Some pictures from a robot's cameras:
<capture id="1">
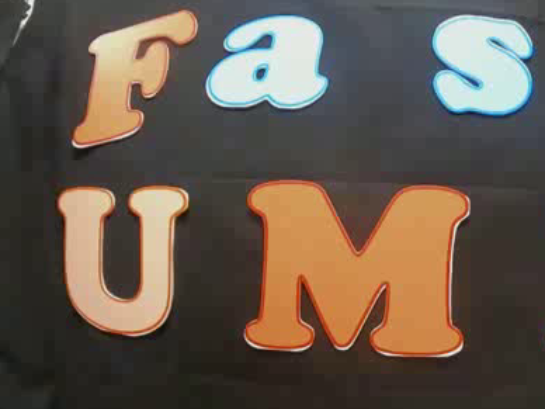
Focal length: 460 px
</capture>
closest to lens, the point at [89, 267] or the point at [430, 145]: the point at [430, 145]
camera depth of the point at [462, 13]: 73 centimetres
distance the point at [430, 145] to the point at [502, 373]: 44 centimetres
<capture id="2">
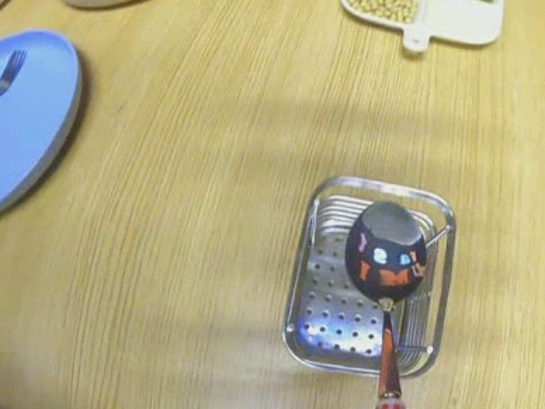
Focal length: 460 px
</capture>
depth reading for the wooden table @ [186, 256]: 32 centimetres
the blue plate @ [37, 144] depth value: 35 centimetres
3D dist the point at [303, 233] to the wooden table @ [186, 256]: 9 centimetres
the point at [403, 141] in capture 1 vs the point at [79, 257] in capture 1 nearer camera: the point at [403, 141] in capture 1
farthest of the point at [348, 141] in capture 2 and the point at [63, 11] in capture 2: the point at [63, 11] in capture 2
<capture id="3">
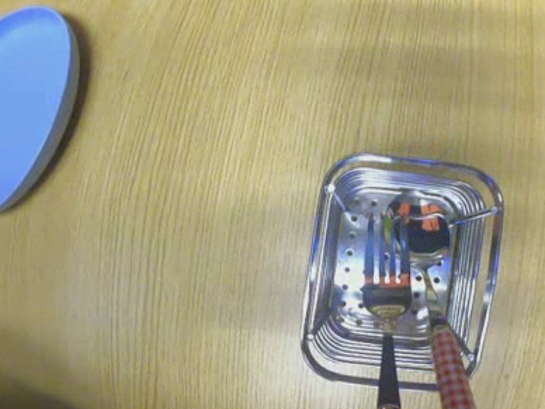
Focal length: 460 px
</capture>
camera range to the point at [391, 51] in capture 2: 37 centimetres
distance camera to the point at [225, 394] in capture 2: 28 centimetres
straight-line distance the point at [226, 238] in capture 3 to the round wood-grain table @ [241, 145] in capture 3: 7 centimetres
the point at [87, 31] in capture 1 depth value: 95 centimetres
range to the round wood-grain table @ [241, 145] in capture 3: 30 centimetres
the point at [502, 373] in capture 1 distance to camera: 61 centimetres
